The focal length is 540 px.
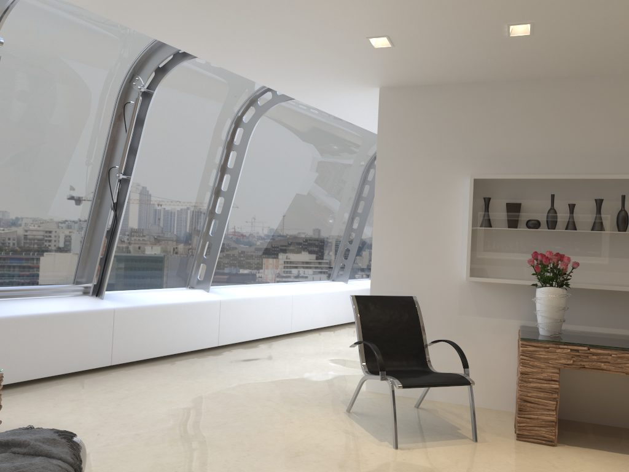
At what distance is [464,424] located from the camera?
170 inches

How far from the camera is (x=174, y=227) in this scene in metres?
6.51

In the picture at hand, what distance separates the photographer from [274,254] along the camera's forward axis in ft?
27.2

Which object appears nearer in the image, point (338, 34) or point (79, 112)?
point (338, 34)

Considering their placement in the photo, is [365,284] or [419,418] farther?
[365,284]

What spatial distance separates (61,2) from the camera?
14.2ft

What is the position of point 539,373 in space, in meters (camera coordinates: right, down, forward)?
(1.63, 1.00, 3.95)

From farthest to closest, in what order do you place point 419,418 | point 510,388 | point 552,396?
point 510,388 → point 419,418 → point 552,396

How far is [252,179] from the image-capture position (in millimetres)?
7358

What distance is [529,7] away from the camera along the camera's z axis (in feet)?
11.1

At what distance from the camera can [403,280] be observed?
509 cm

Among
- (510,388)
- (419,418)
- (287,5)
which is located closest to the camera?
(287,5)

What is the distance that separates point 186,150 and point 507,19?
3880 mm

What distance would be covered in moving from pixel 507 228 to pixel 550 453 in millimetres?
1781

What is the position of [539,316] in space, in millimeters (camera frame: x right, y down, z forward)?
(1729, 620, 4184)

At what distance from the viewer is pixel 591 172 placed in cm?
457

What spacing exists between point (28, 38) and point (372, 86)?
118 inches

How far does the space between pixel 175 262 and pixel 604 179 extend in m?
4.73

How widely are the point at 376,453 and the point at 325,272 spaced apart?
6.11 metres

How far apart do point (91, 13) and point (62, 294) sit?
2657 millimetres

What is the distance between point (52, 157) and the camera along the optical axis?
199 inches

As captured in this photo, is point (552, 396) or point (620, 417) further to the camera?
point (620, 417)

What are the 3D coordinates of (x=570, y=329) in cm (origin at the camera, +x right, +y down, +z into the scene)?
(216, 79, 458)
